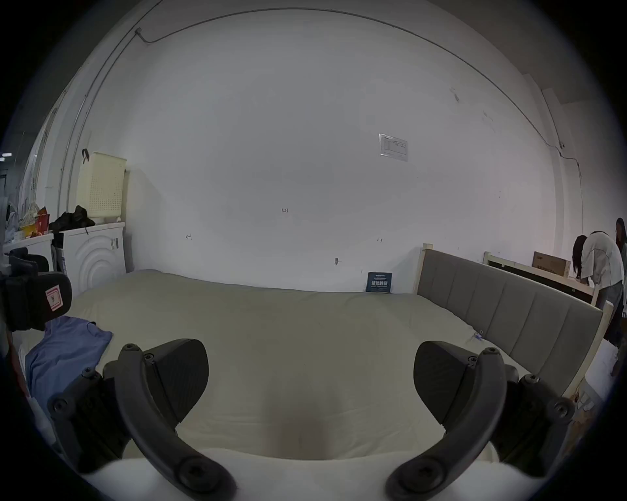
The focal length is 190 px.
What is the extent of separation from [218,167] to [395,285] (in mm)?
1419

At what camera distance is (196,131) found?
92.4 centimetres

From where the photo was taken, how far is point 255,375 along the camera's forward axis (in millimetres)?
405

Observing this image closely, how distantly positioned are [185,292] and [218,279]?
0.281m

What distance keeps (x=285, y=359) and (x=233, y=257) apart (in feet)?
2.577

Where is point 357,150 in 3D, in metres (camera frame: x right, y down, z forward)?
(0.278, -0.633, 1.040)

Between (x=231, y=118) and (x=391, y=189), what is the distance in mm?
1154

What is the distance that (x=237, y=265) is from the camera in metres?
1.105

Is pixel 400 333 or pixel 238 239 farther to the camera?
pixel 238 239

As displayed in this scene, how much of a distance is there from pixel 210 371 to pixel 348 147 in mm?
1273

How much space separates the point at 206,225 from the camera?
1049mm

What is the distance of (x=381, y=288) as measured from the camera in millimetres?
1195

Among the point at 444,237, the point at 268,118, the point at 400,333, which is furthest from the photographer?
the point at 444,237

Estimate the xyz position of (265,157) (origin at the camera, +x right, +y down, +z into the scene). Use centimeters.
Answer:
(-28.8, -56.7, 100.7)

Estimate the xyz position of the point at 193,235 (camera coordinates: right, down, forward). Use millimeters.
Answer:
(-785, -106, 1051)

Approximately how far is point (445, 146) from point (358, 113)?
0.746m

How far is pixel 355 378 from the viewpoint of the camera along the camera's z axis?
0.424 m

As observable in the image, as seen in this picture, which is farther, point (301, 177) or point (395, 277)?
point (395, 277)

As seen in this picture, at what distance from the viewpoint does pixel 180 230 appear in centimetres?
103.8

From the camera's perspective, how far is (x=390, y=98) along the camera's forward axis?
97.6 cm

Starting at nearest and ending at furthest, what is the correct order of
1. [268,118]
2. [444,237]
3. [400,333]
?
[400,333] < [268,118] < [444,237]

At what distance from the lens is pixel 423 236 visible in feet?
3.832

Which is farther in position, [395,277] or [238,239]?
[395,277]
